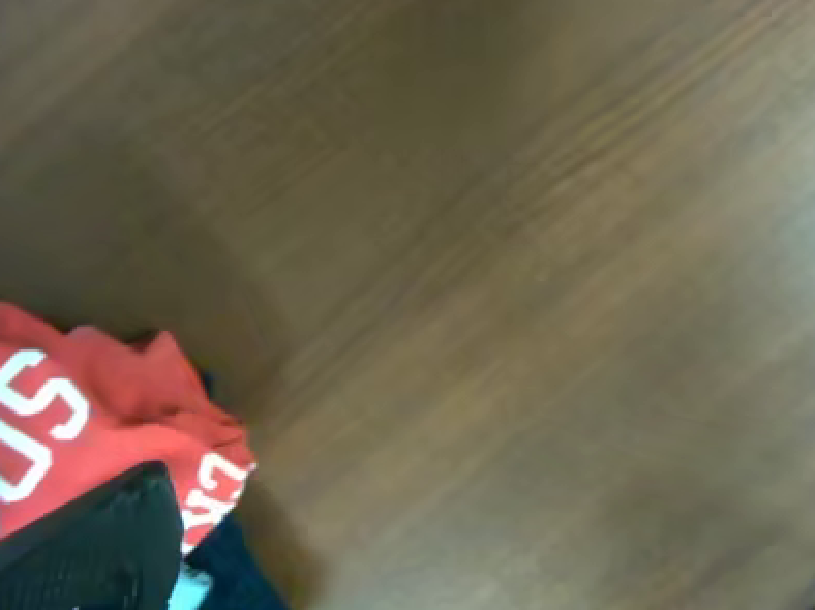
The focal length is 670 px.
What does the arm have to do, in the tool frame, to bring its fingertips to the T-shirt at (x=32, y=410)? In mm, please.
Shift 244 millimeters left, 147 millimeters down and 199 millimeters forward.
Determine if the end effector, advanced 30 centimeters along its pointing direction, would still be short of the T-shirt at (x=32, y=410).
No
